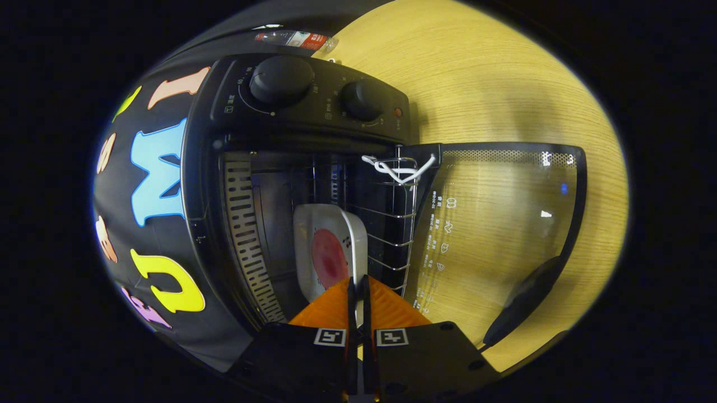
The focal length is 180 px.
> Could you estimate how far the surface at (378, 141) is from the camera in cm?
12.9
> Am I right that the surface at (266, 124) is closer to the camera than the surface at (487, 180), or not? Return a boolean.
True
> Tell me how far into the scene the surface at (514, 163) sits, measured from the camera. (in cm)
9.7
